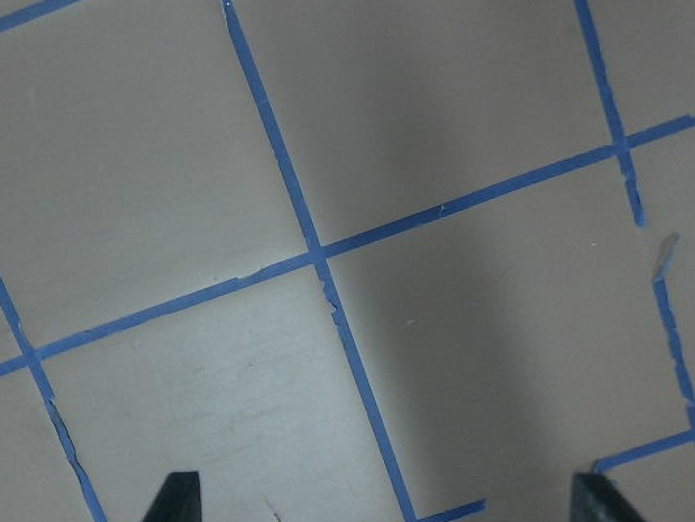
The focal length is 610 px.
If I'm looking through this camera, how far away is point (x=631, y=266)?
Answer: ~18.5 inches
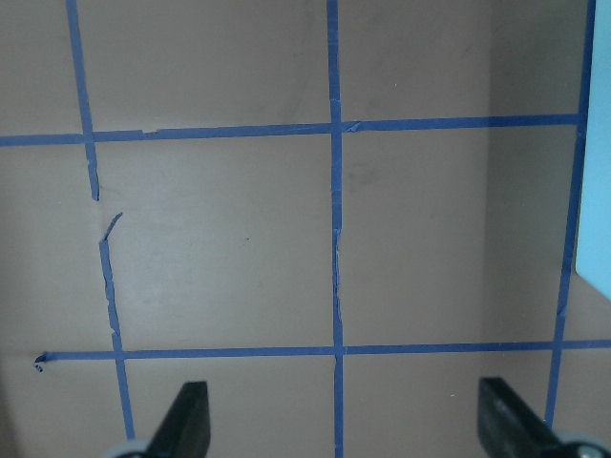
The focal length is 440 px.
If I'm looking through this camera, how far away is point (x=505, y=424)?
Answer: ~4.9 inches
